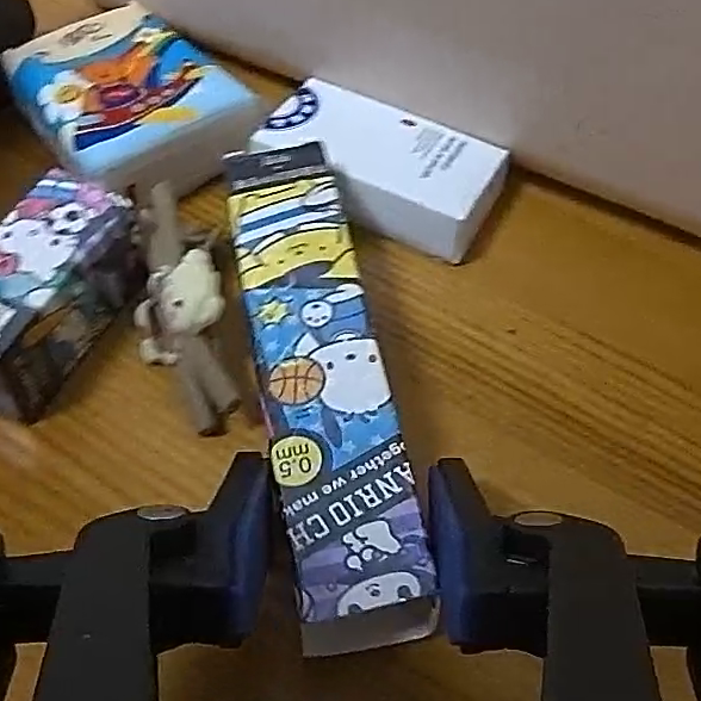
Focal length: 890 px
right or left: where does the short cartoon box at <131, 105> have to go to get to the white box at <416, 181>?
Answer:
right
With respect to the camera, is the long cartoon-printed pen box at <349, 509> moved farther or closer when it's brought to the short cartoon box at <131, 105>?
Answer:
farther
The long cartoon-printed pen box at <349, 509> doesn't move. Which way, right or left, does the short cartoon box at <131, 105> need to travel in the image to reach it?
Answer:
right
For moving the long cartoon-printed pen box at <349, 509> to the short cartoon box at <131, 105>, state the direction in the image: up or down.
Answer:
up
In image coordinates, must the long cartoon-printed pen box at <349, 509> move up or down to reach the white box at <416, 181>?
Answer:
up
